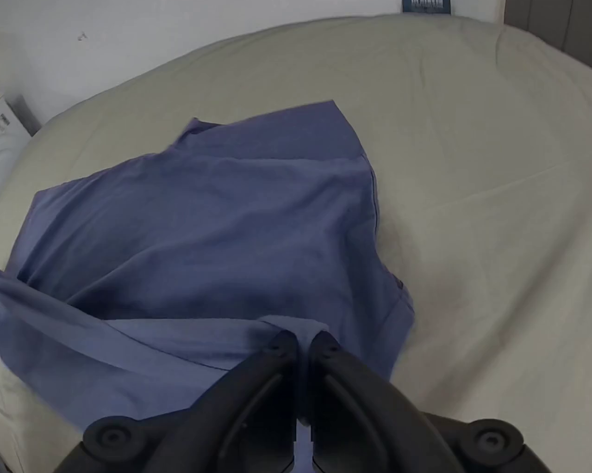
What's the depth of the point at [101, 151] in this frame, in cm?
39.8
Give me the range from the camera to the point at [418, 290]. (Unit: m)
0.170
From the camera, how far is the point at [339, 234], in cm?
18.3
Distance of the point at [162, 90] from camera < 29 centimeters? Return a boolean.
False
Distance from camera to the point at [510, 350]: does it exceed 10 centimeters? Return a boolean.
True
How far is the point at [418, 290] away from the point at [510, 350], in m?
0.083
